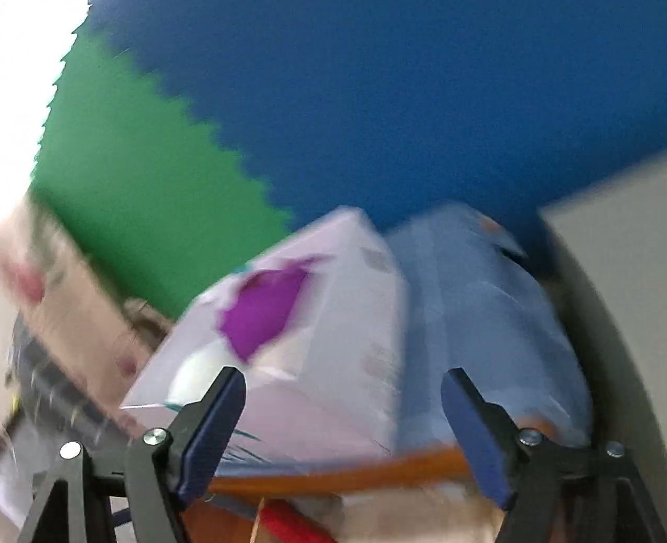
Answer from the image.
larger camera distance the point at (298,294) or the point at (443,473): the point at (298,294)
the red roll at (301,531) distance to camera: 34.6 cm
spatial distance the red roll at (301,531) to the point at (443,473): 30.3 cm
straight-line distance the point at (298,294) to the point at (429,171): 31.1 cm
more distant: the point at (369,375) or the point at (429,171): the point at (429,171)
the point at (288,56) depth from viewpoint: 41.3 cm
